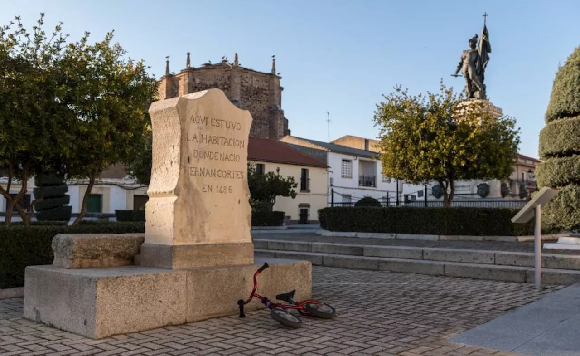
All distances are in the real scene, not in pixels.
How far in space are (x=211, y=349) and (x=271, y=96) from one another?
202 ft

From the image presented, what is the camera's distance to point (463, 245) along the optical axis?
1366cm

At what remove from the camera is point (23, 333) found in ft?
17.5

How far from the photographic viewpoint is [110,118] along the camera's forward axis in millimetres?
9969

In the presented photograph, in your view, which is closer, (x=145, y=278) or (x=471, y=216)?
(x=145, y=278)

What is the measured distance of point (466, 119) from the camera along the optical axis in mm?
19016

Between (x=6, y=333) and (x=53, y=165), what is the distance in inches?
221

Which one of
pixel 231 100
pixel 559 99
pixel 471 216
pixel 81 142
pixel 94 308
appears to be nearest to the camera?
pixel 94 308

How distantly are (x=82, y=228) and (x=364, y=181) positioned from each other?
46.4 m

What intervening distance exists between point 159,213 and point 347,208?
1273 centimetres

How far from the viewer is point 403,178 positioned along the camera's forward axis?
64.5 ft

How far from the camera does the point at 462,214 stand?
15.8m

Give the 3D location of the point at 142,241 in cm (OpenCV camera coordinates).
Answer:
(-185, 80, 660)

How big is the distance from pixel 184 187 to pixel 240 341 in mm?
2028

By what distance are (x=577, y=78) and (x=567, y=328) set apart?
841 centimetres

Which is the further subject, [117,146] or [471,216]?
[471,216]

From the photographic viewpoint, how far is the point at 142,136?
1096 cm

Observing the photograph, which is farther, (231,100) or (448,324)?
(231,100)

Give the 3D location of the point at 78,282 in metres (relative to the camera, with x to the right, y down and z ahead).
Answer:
(-2.14, 1.06, 5.29)

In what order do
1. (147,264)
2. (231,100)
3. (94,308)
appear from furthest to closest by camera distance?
(231,100) → (147,264) → (94,308)

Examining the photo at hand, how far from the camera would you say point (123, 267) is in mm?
6234

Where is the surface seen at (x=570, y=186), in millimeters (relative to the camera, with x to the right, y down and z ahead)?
(6598, 192, 12328)

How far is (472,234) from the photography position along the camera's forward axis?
15.8 metres
